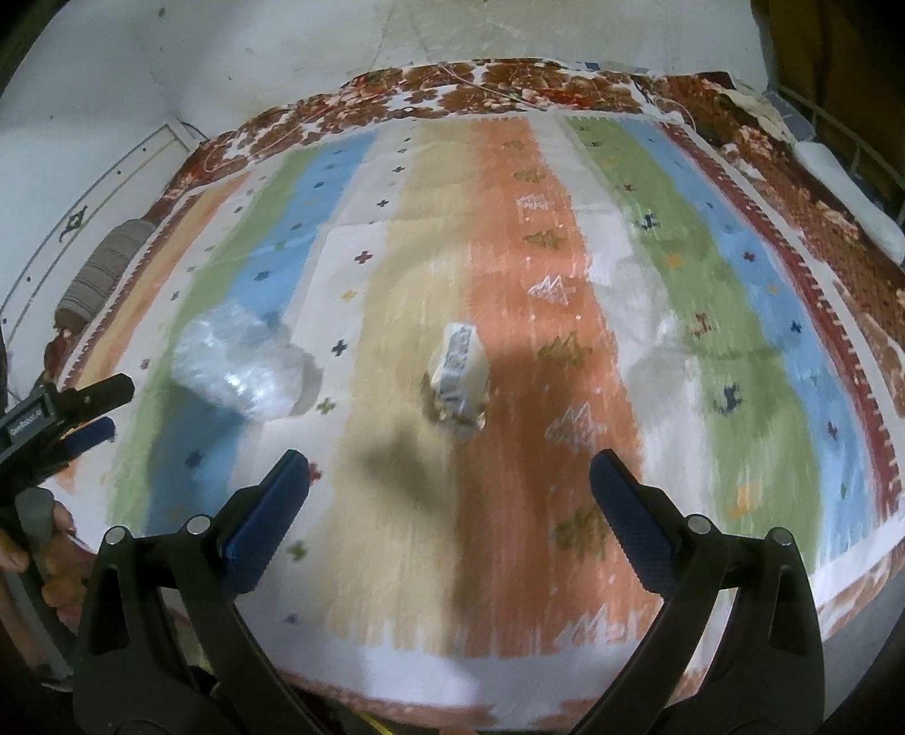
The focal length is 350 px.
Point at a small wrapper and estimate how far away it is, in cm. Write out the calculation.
Pixel: (457, 381)
Edge pixels: (456, 322), (456, 436)
Apparent span = 436 - 322 = 114 px
Physical span ≈ 8.1 cm
Depth = focal length * physical span / apparent span = 350 * 8.1 / 114 = 24.9 cm
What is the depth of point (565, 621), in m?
0.153
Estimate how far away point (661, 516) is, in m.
0.066
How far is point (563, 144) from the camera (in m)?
0.491
